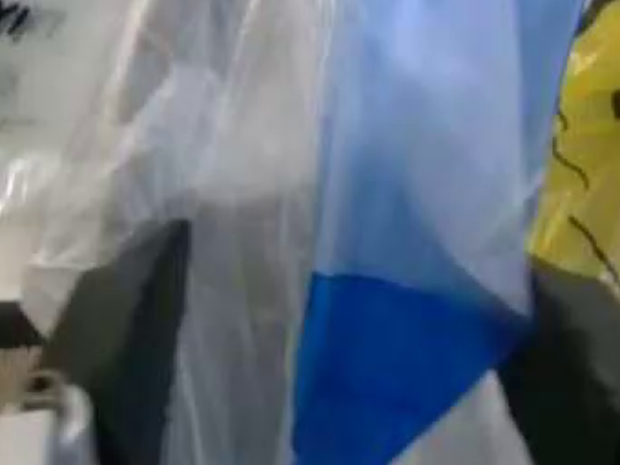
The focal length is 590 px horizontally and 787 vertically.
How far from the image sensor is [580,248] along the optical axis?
0.224m

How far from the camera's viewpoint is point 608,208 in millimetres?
223

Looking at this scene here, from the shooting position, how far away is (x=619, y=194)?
0.726 feet

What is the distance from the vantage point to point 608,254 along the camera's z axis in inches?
8.79
